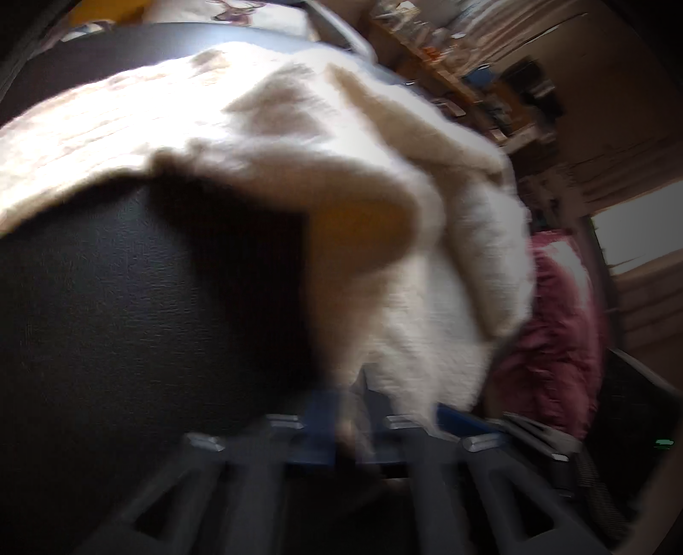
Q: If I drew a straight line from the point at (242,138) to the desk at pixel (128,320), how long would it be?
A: About 3.8 in apart.
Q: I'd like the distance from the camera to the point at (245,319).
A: Somewhere near 4.6 in.
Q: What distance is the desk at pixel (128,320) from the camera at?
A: The desk at pixel (128,320) sits about 3.3 in away.
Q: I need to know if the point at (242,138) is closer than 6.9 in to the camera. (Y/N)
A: Y
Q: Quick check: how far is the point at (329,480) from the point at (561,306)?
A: approx 31.4 in
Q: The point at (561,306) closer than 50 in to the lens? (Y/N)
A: Y
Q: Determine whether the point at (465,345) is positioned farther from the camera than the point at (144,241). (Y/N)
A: Y
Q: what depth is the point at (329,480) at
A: The camera is 4.6 in from the point at (329,480).
